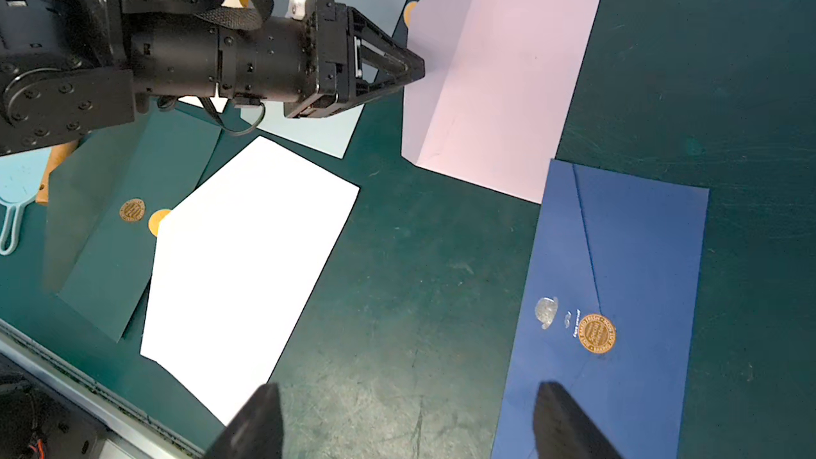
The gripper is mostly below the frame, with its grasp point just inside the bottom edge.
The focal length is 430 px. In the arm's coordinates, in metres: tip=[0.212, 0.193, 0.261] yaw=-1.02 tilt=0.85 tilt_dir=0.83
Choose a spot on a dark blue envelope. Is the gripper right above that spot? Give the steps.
Dark blue envelope: at (624, 287)
Where the gripper would land: (505, 358)
Offset right in the picture ~ 0.088 m
Offset up in the picture ~ 0.046 m
Picture right, in the arm's axes = (cos(yaw), sin(yaw)) = (cos(-1.02), sin(-1.02)) = (0.523, -0.852)
Picture up, in the arm's axes = (-sin(yaw), cos(yaw)) = (0.852, 0.523)
Move = offset right * picture right + offset up * picture up = 0.088 * (0.523, -0.852) + 0.046 * (0.852, 0.523) = (0.085, -0.051) m
New position = tip + move = (0.212, 0.193) + (0.085, -0.051) = (0.297, 0.142) m
Distance to move = sqrt(0.085**2 + (-0.051)**2) = 0.099 m
Lined up (within 0.02 m)? 0.099 >= 0.02, so no
